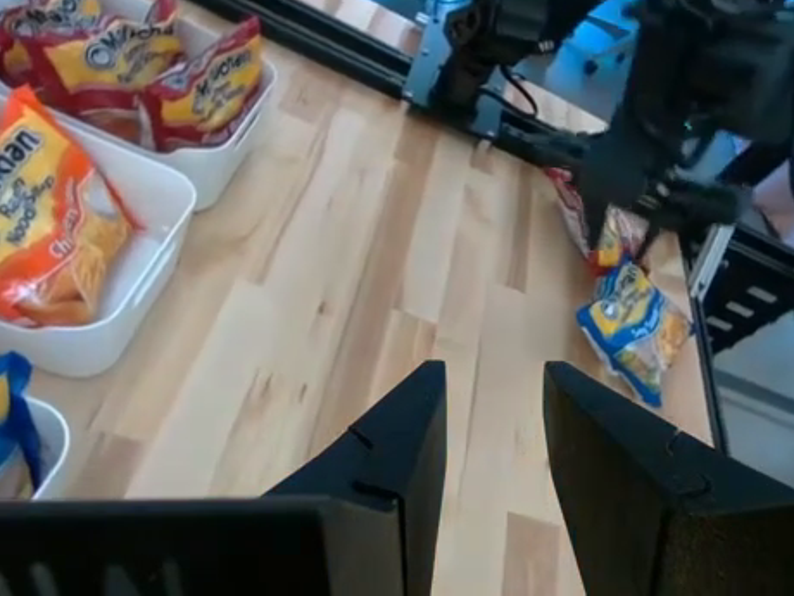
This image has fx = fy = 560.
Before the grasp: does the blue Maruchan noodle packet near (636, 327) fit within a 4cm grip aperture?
no
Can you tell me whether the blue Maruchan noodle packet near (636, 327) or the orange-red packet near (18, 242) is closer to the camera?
the orange-red packet
